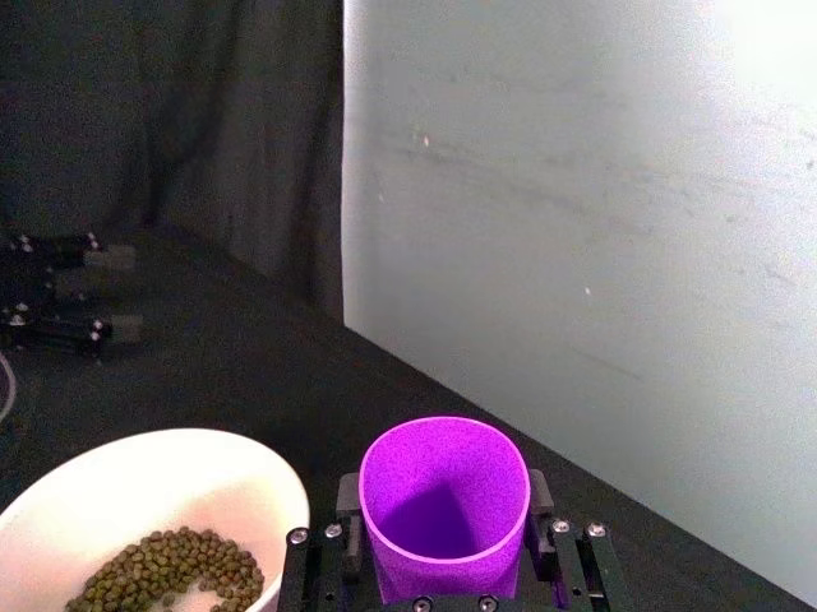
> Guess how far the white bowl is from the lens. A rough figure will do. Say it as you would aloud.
Ten inches
